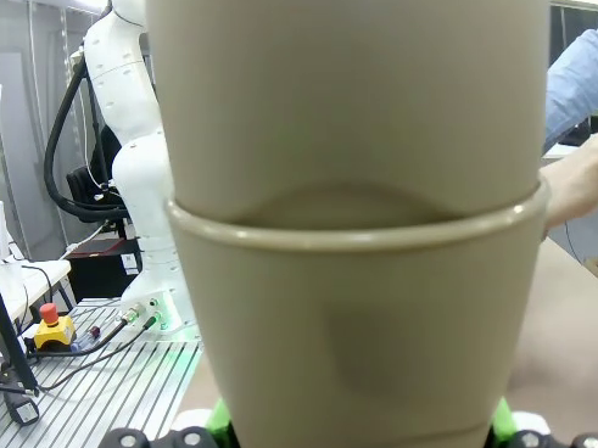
> I'd like the distance from the camera to the surface at (x=143, y=341). Answer in metres.
roughly 0.851 m
> how far between the surface at (x=299, y=245) and the surface at (x=34, y=244)
Answer in metres.
roughly 4.196 m
> Which is nearer to the camera, would you say: the surface at (x=44, y=80) or the surface at (x=269, y=370)?
the surface at (x=269, y=370)
> Tell me whether the surface at (x=34, y=244) is closer to the camera than the surface at (x=488, y=184).
no
